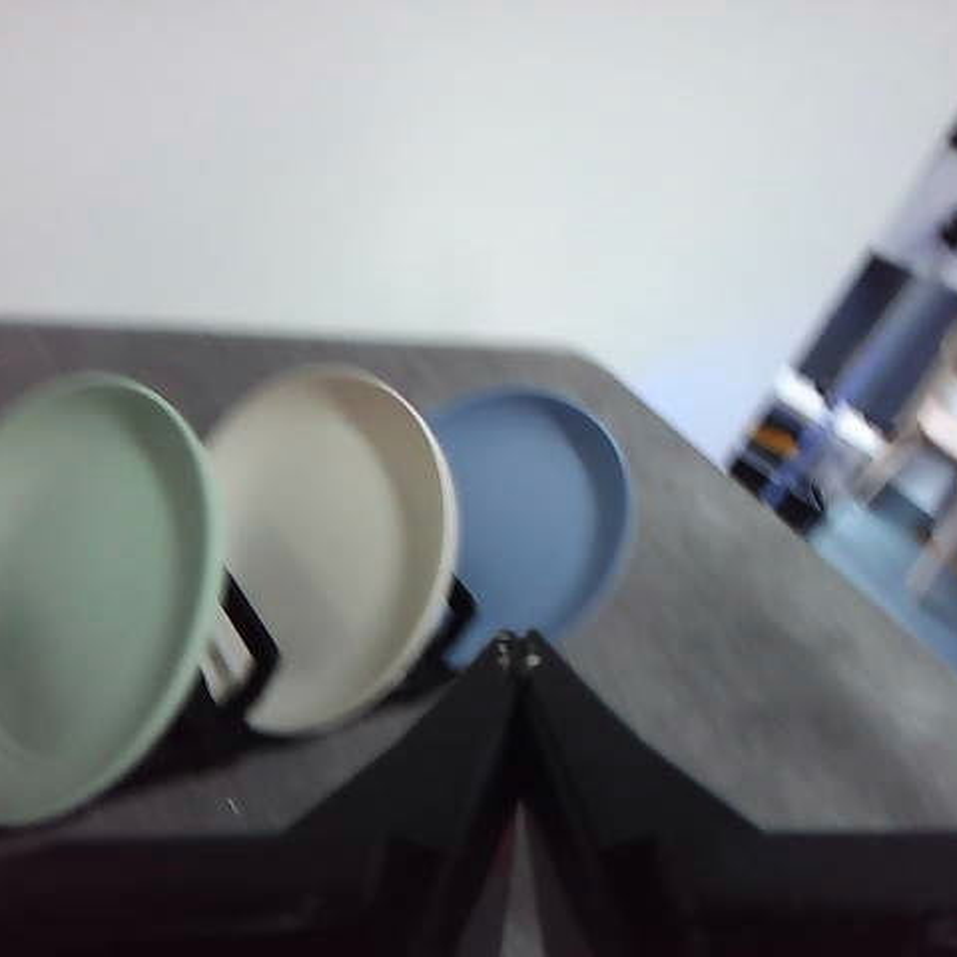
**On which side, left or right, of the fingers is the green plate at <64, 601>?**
I'd say left.

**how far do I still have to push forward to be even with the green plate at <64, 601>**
Close to 260 millimetres.

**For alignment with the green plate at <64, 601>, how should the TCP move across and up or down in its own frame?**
It's 209 millimetres left and 128 millimetres down in the gripper's frame.

